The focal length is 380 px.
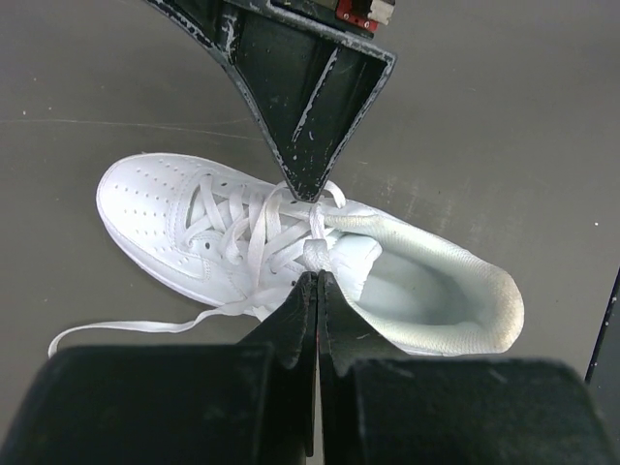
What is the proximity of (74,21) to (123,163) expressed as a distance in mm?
168

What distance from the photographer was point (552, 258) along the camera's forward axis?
314 millimetres

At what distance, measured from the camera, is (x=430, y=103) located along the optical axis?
0.326 metres

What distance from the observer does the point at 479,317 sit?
0.210 metres

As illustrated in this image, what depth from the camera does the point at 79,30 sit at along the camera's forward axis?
0.323 meters

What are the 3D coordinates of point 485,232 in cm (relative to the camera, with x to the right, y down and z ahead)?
(14.3, -0.1, 31.4)

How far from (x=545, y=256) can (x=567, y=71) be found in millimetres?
169

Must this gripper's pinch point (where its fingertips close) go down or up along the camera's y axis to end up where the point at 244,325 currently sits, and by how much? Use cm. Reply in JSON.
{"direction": "down", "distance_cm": 5.4}

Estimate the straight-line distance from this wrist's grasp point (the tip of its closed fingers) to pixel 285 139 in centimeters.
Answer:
6.5

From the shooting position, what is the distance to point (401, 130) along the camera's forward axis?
0.322 metres

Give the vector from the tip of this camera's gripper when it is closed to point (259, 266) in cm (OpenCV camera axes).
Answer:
(-3.2, 0.0, 6.4)

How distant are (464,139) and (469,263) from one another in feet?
0.495

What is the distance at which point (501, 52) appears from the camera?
13.19 inches

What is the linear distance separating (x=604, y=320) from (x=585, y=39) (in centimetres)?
25.0

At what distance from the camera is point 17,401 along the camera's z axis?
0.283 meters

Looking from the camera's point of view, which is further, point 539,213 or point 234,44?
point 539,213

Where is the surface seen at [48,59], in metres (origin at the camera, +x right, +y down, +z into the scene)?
(-0.226, -0.148, 0.318)

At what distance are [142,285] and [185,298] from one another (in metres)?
0.035

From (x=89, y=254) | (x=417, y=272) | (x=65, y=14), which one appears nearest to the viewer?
(x=417, y=272)

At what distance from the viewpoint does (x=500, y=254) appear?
12.29 inches

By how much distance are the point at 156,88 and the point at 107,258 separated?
14.7 cm

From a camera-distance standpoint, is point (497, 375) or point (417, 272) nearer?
point (497, 375)

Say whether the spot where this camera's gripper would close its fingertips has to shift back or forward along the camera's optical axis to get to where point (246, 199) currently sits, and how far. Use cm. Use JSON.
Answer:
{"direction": "forward", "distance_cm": 7.2}

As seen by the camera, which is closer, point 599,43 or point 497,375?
point 497,375

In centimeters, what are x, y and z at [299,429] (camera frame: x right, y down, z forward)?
(-0.3, 3.4, 6.5)

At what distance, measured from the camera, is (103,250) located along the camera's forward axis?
11.80 inches

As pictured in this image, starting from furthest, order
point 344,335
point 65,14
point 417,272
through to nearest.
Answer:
point 65,14 → point 417,272 → point 344,335
